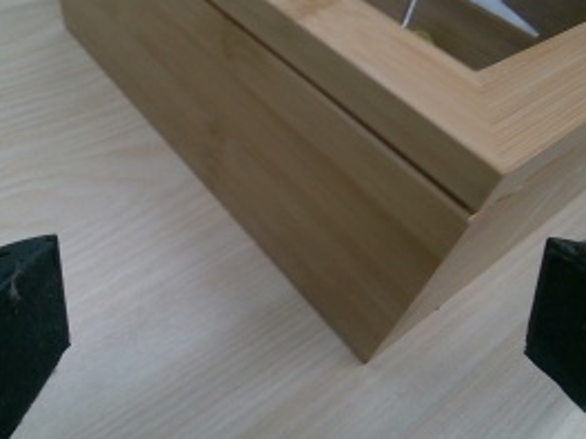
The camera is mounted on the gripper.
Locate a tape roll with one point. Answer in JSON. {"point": null}
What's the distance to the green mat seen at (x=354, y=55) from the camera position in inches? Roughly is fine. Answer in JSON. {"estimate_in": null}
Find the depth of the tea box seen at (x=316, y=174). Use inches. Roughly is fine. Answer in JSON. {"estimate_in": 5}
